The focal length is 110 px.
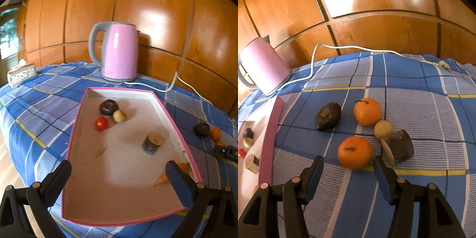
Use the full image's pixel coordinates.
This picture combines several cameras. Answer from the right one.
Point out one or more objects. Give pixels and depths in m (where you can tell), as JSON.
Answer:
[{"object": "dark brown fruit", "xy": [328, 119], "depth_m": 0.158}, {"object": "pale ball", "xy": [383, 129], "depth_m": 0.138}, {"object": "plug", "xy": [442, 66]}]

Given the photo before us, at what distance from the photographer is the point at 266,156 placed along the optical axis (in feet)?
0.44

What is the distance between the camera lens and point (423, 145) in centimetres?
13.1

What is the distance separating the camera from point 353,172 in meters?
0.13

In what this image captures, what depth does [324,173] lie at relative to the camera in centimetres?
13.0

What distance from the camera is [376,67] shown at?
0.27 metres

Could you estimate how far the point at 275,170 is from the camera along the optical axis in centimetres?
13.7

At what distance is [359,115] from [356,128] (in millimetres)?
24

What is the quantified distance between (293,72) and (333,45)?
0.677 feet

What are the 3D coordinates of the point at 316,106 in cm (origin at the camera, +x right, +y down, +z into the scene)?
(-8.3, -2.7, 22.1)

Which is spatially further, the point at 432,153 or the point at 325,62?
the point at 325,62

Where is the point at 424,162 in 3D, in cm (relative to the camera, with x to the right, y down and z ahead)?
(8.7, 5.3, 11.5)

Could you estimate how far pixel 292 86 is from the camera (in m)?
0.31

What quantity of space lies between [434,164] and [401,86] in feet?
0.52

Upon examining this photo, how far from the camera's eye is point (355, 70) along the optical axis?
282 mm

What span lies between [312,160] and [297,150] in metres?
0.04

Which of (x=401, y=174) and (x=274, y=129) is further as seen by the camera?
(x=274, y=129)
